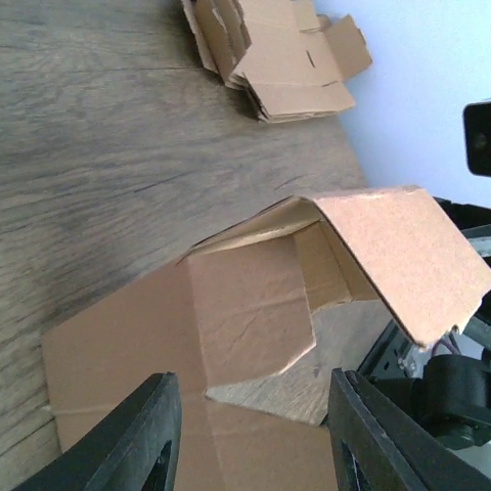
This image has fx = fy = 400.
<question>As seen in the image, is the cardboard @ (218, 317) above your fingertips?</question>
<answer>yes</answer>
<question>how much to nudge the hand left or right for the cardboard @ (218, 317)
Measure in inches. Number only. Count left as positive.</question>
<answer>0.5</answer>
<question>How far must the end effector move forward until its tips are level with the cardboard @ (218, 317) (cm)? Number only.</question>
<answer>4.1</answer>
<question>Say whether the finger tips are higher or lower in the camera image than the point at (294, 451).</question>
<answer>higher</answer>
